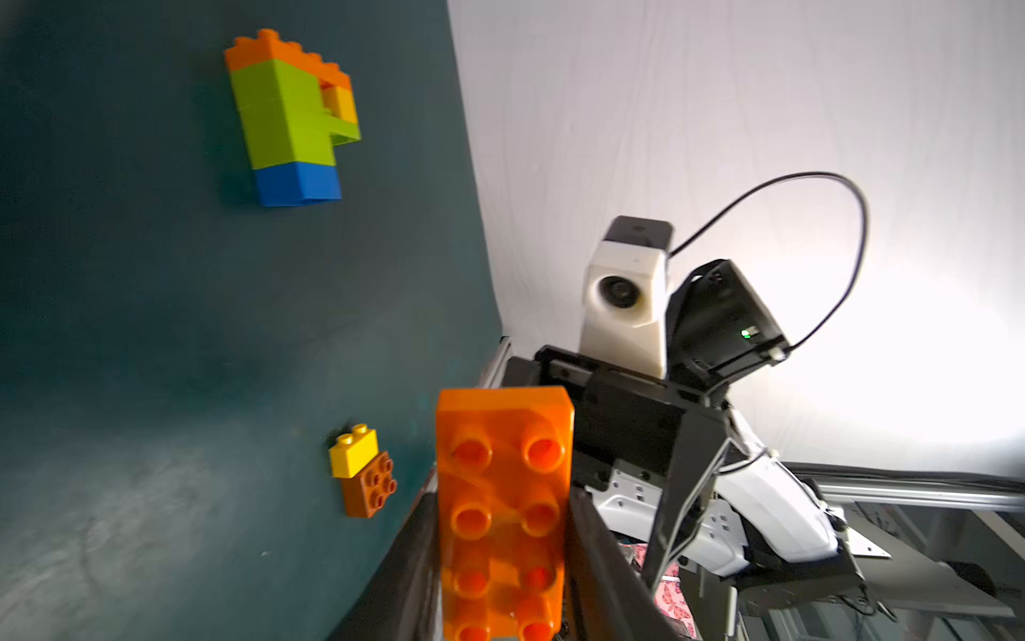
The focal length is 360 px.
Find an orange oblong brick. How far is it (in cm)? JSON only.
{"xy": [503, 432], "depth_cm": 8.2}
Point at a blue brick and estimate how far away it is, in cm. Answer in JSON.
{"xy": [293, 183], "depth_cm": 19.3}
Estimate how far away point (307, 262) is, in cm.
23.2
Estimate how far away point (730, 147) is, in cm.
51.7
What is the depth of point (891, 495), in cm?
64.2
